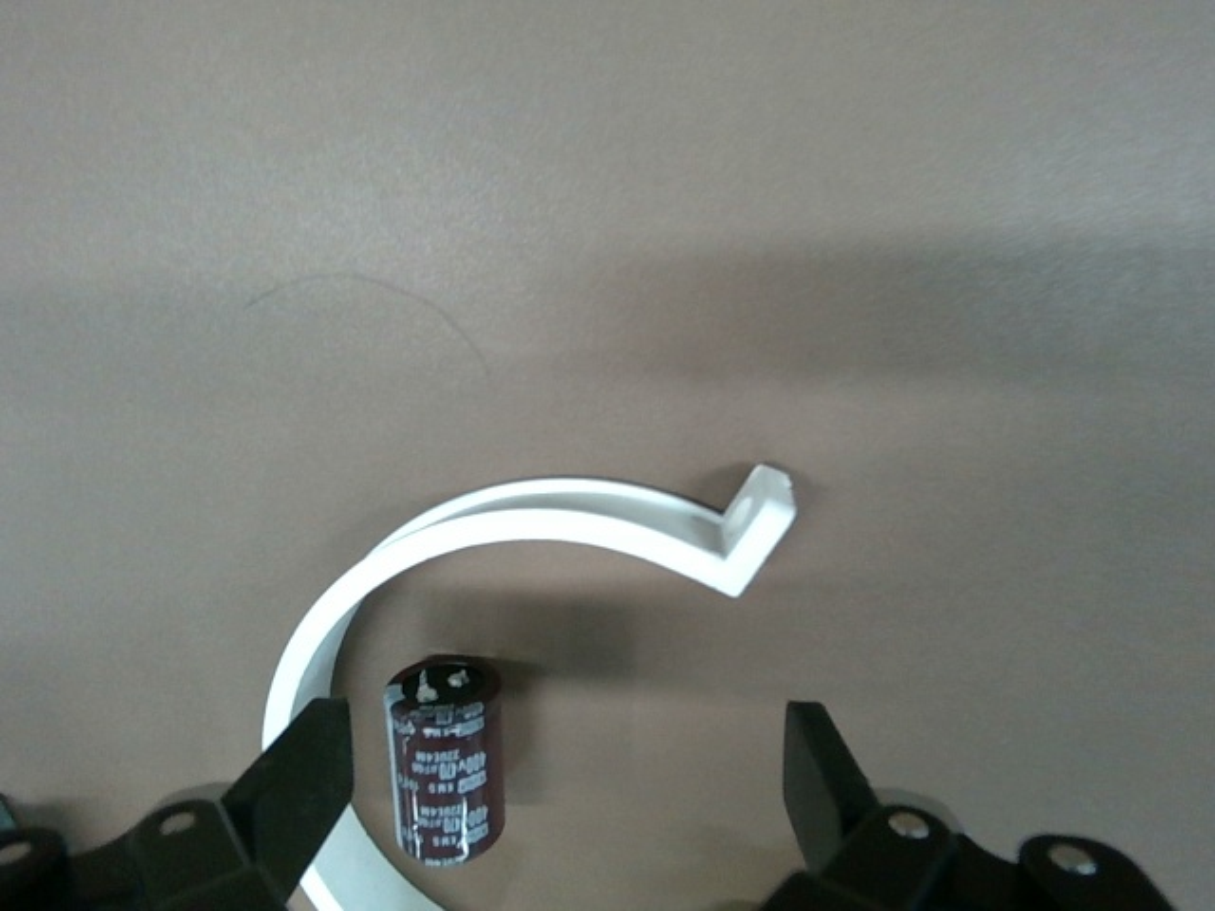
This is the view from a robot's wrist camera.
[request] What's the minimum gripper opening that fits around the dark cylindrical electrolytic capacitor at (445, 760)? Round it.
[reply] Approx. 3 cm
